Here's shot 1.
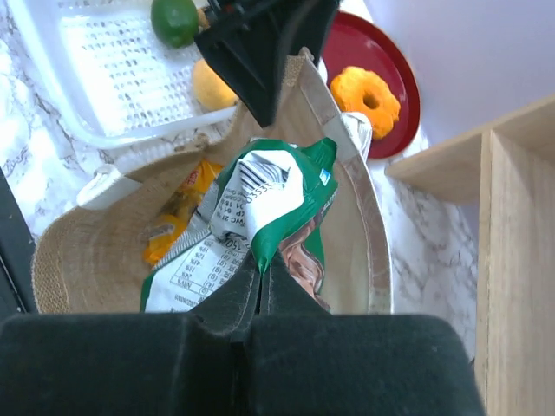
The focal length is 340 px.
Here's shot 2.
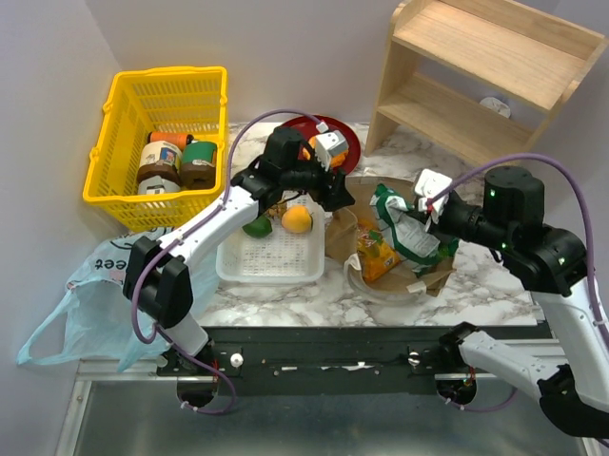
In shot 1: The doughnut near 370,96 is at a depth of 62.0cm.
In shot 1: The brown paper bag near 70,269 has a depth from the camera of 28.2cm.
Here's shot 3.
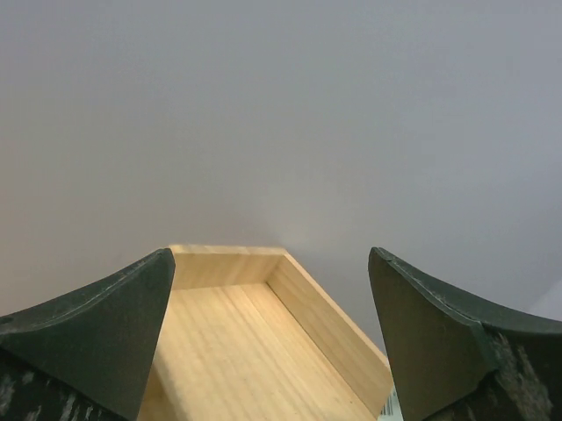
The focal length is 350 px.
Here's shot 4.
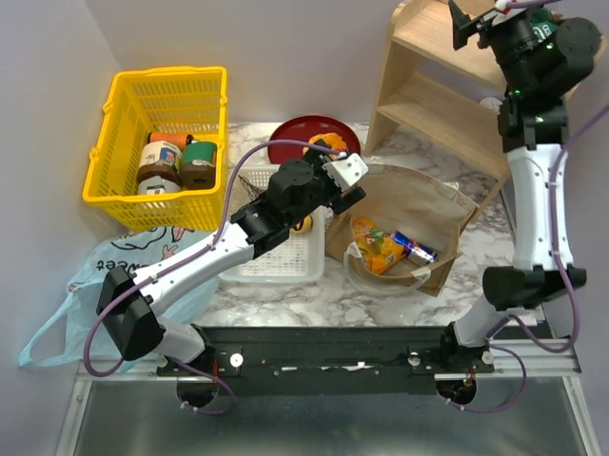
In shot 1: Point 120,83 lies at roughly 47.4cm from the camera.
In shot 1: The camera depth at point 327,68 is 63.8cm.
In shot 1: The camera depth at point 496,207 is 42.8cm.
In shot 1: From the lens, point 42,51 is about 34.1cm away.
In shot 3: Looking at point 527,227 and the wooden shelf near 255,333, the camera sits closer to the wooden shelf near 255,333.
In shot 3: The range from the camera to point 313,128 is 44.3cm.
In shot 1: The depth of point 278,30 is 21.1cm.
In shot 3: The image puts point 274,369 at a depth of 35.2cm.
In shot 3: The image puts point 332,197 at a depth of 46.7cm.
